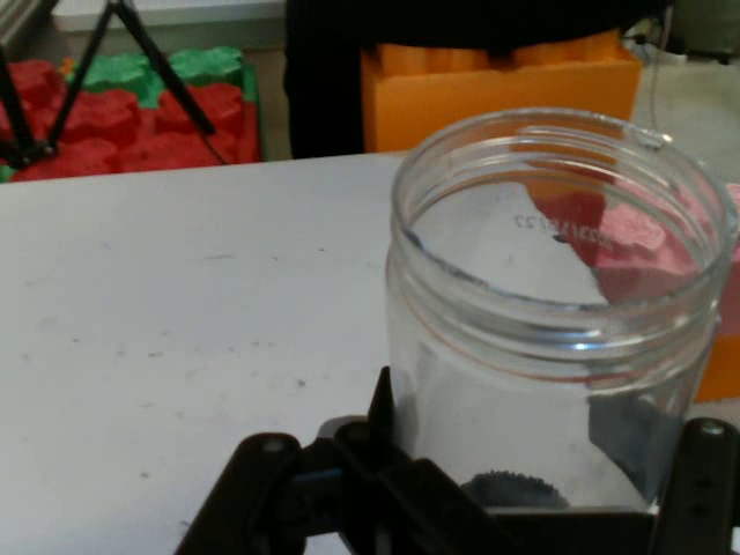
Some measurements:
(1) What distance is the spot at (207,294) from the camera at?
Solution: around 56.7 cm
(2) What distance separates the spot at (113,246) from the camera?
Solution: around 62.4 cm
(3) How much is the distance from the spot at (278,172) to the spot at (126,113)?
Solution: around 37.2 cm
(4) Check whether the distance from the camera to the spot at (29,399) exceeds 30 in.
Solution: nope
